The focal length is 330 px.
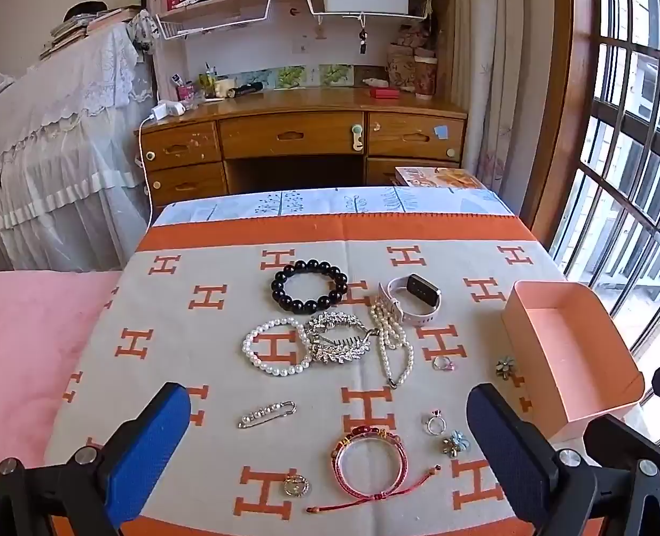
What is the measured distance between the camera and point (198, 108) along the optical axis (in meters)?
1.132

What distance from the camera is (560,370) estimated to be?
0.280 meters

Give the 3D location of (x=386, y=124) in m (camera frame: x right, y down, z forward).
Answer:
(0.186, -0.474, 0.995)

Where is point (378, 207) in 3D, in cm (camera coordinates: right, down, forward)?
(8.3, -10.3, 55.1)

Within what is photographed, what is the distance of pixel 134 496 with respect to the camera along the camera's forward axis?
57mm

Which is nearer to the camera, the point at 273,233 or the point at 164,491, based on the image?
the point at 164,491

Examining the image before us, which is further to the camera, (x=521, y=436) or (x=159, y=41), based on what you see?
(x=159, y=41)

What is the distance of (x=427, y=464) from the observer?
0.225 meters

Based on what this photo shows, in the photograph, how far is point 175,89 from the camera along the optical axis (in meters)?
1.200

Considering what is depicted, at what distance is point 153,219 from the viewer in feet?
4.008

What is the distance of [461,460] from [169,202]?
1.288 meters

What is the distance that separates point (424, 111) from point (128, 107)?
1.132 m

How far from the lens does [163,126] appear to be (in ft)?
3.253

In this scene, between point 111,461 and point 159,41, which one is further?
point 159,41

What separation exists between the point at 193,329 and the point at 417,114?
37.51 inches

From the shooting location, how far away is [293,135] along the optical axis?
3.395 feet

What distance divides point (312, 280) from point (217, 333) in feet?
0.439

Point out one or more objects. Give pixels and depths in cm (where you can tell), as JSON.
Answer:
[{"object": "red cord bangle", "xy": [370, 462]}, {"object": "wooden desk", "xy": [300, 128], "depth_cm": 102.0}, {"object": "black bead bracelet", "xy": [309, 287]}, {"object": "pin", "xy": [267, 414], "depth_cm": 26.8}, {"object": "pearl bracelet", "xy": [273, 346]}, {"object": "pearl necklace", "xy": [393, 342]}]
